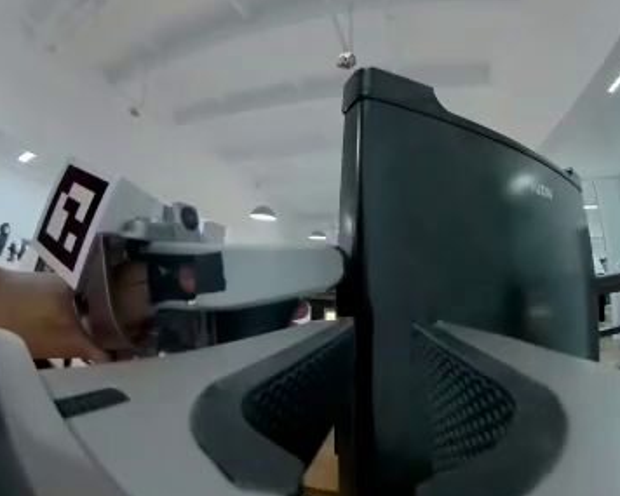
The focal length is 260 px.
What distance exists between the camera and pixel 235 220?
7373 millimetres

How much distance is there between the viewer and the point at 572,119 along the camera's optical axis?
3.769ft

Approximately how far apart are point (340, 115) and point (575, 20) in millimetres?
3670

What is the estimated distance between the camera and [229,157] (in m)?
5.979

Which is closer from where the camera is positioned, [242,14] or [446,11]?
[446,11]

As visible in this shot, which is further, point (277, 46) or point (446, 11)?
point (277, 46)

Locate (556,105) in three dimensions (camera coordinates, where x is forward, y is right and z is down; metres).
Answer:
(1.211, 1.828, -1.013)

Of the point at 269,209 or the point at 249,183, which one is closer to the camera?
the point at 269,209

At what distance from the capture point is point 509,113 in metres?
2.212

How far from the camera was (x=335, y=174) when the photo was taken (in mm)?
6184

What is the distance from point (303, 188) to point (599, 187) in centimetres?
649.5

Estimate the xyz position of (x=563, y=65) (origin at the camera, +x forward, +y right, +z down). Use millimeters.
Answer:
(981, 1734, -1225)

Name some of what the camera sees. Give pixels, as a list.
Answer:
- door (469, 241)

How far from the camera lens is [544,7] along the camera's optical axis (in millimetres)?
935

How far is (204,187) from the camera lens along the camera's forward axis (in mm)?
6419

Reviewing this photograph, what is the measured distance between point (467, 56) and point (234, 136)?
454.2 cm

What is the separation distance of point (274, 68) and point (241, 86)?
2.435 feet

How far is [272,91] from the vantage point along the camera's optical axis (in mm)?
3779
